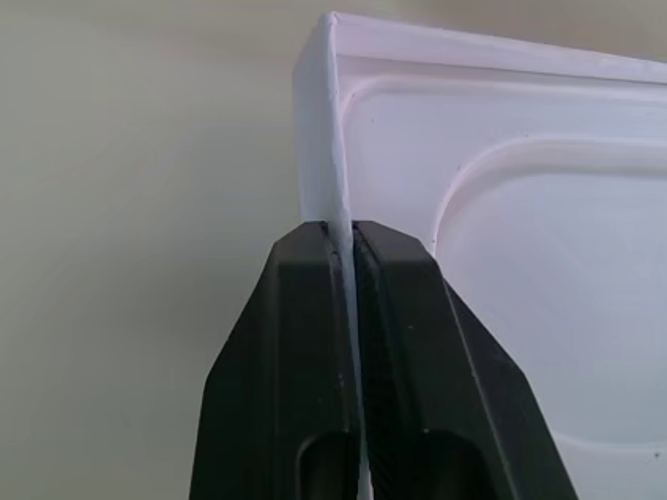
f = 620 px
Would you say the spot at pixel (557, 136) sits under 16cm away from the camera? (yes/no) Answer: Yes.
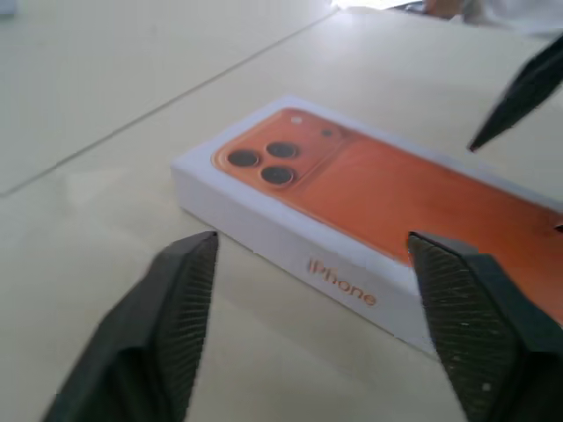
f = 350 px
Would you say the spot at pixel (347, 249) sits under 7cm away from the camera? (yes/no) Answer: No.
